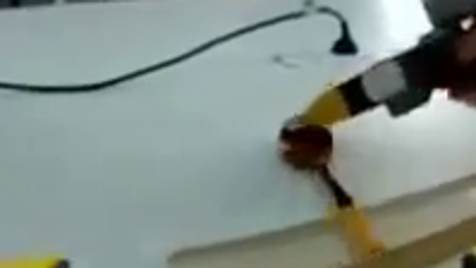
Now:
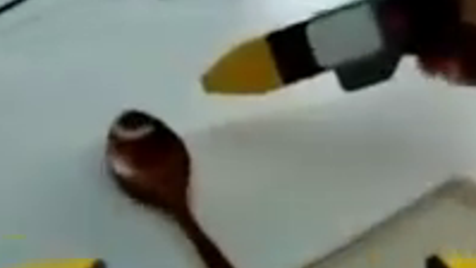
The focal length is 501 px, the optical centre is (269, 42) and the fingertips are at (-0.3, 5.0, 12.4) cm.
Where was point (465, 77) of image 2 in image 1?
out of view
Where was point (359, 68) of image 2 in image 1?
[399, 100]
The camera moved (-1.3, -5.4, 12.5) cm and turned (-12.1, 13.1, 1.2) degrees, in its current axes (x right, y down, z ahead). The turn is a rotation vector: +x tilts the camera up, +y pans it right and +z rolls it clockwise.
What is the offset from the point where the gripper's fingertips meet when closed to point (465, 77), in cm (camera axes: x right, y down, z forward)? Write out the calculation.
Match in image 1: out of view, so can't triangulate
Depth by eye ≈ 22.5 cm
Right of the camera ≈ 9.3 cm
Down from the camera ≈ 1.7 cm
From the fingertips = (right, down, depth) − fingertips = (9.3, 1.7, 22.5) − (-0.3, 5.0, 12.4) = (9.6, -3.3, 10.1) cm
Between the fingers? no
